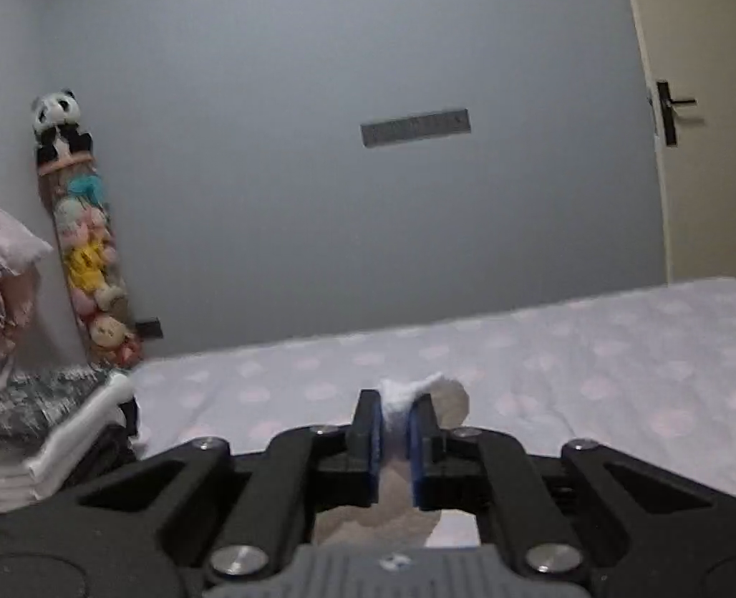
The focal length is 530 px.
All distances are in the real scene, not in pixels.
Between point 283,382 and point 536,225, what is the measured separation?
1.247 m

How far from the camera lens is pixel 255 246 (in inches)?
84.64

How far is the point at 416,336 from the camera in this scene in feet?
4.264

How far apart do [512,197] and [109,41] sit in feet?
6.141

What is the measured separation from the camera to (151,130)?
2.077m

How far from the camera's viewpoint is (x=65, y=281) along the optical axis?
2.135m

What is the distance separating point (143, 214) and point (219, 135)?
0.486 m

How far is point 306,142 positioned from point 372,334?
100.5 cm

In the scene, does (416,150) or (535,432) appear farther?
(416,150)

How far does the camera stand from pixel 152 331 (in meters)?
2.322

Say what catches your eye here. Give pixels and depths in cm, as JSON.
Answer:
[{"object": "open cream door", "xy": [716, 82], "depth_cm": 165.8}]

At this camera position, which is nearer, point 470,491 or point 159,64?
point 470,491

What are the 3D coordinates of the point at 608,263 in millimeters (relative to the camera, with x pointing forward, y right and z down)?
(1944, 937, -132)

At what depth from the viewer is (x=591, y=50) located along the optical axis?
1761 mm

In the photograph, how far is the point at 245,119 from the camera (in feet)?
6.703

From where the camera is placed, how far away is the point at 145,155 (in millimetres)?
2105

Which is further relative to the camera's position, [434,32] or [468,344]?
[434,32]

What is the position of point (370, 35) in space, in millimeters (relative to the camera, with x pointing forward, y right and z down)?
(1916, -1, -1024)
